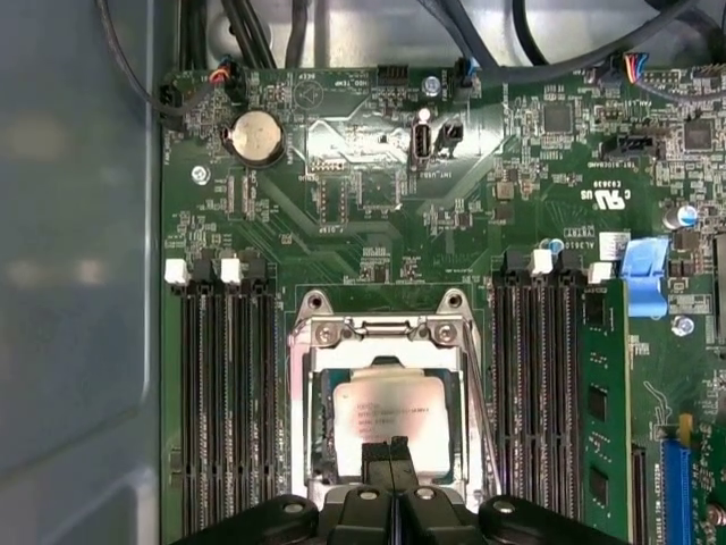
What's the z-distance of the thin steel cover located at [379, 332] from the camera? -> The distance from the camera to the thin steel cover located at [379, 332] is 6.9 inches.
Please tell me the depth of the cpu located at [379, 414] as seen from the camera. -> The depth of the cpu located at [379, 414] is 6.7 inches.
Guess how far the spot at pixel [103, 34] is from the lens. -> The spot at pixel [103, 34] sits 5.8 inches from the camera.
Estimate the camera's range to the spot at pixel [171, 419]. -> The spot at pixel [171, 419] has a depth from the camera of 7.0 inches.
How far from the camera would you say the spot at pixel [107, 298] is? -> The camera's distance to the spot at pixel [107, 298] comes out to 5.9 inches.
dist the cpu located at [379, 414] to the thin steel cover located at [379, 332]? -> The 3D distance between the cpu located at [379, 414] and the thin steel cover located at [379, 332] comes to 1.2 inches.
